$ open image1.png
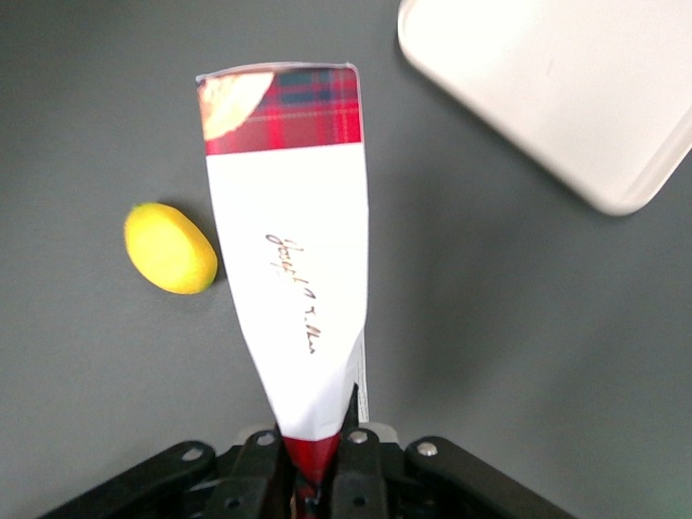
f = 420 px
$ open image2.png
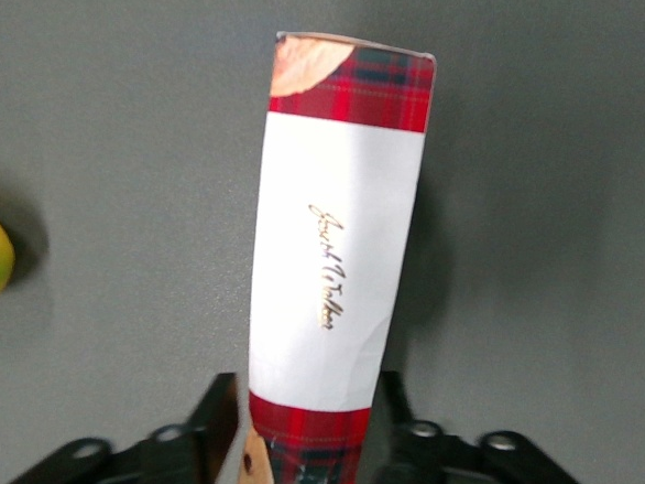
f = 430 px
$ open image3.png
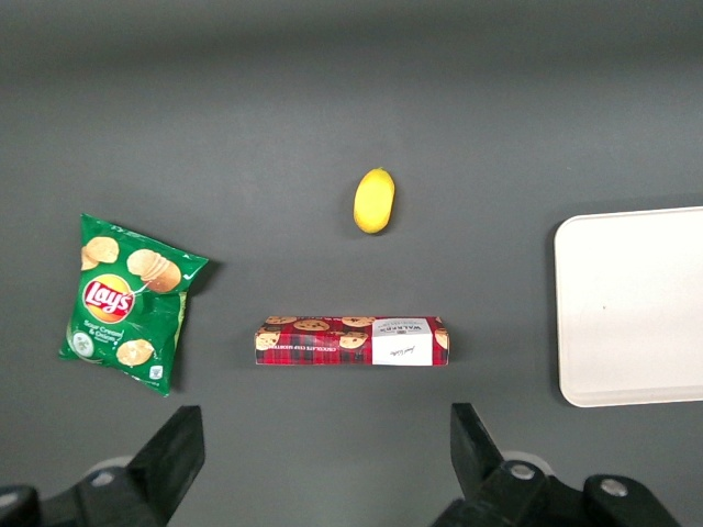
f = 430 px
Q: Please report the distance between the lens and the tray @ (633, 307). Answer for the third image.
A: 57.9 cm
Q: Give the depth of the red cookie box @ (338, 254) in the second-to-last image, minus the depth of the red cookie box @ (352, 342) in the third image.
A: -40.5 cm
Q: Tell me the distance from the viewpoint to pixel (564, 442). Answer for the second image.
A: 19.2 cm
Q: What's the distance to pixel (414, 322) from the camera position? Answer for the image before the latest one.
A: 19.2 cm
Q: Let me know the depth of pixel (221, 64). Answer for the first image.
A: 32.8 cm
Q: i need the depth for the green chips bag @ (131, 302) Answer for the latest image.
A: 54.3 cm
